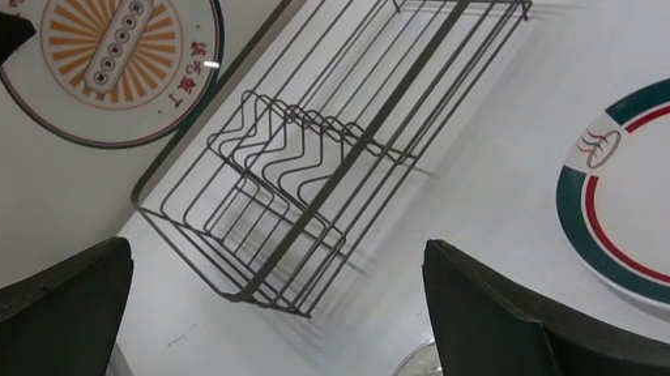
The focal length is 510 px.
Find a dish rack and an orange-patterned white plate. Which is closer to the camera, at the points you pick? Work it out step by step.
Dish rack: pixel (395, 30), depth ≈ 61.8 cm
Orange-patterned white plate: pixel (119, 63), depth ≈ 46.0 cm
Comparison: 46.0 < 61.8
Answer: orange-patterned white plate
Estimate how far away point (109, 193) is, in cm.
75.1
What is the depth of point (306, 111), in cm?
61.2
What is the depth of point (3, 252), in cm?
69.7
